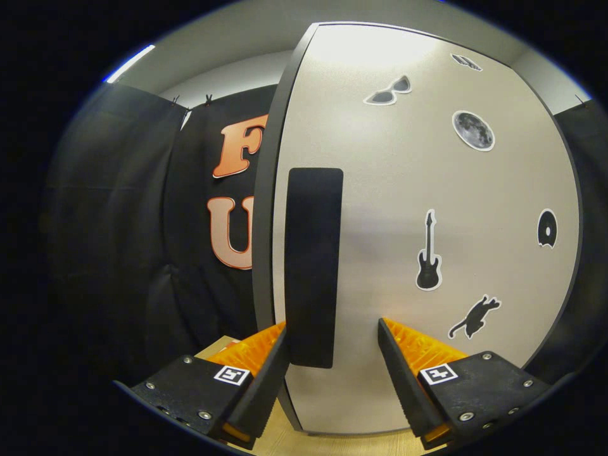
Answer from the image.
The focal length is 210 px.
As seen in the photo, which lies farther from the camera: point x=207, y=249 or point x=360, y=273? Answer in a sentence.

It's point x=207, y=249.

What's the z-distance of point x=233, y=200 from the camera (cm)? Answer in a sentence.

I'd estimate 74.7 centimetres.

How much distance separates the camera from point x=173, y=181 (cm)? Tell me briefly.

Around 83.4 centimetres.

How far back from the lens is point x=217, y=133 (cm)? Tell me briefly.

Roughly 80.4 centimetres.

